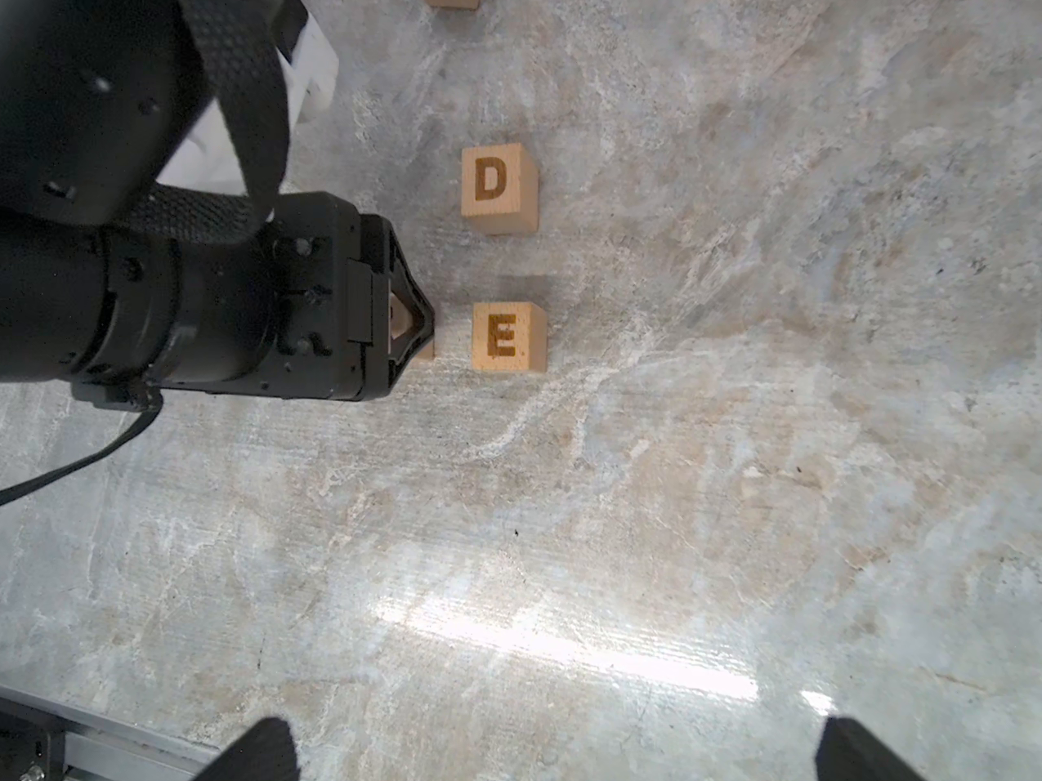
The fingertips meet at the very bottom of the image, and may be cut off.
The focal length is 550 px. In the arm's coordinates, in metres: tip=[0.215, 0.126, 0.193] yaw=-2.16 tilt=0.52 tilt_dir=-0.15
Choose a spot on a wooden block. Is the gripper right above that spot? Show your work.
Wooden block: pixel (505, 323)
Going straight down, the gripper lands at: (658, 544)
Offset right in the image: about -0.069 m
Offset up in the image: about 0.099 m
Image right, in the arm's axes = (cos(yaw), sin(yaw)) = (cos(-2.16), sin(-2.16)) = (-0.556, -0.831)
Image up, in the arm's axes = (-sin(yaw), cos(yaw)) = (0.831, -0.556)
Move = offset right * image right + offset up * image up = -0.069 * (-0.556, -0.831) + 0.099 * (0.831, -0.556) = (0.121, 0.002) m
Goal = tip + move = (0.215, 0.126) + (0.121, 0.002) = (0.336, 0.128) m
Length of the move = sqrt(0.121^2 + 0.002^2) = 0.121 m
Lined up (within 0.02 m)? 0.121 >= 0.02, so no
